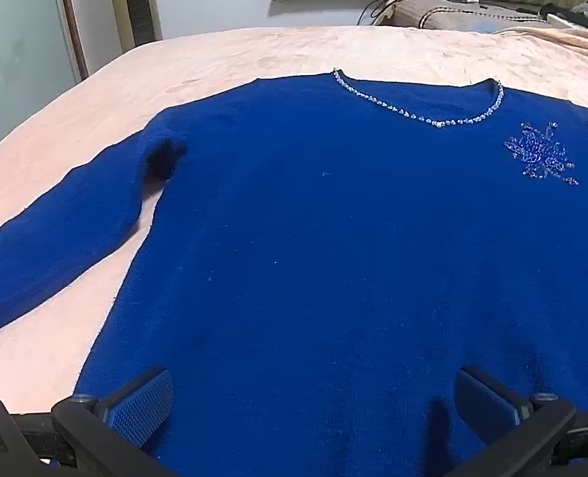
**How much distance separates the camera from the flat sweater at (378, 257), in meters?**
~0.230 m

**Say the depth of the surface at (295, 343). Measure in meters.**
~0.191 m

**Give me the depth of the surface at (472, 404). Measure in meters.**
~0.117 m

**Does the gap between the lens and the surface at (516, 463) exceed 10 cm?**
no

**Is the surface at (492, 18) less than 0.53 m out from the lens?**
no

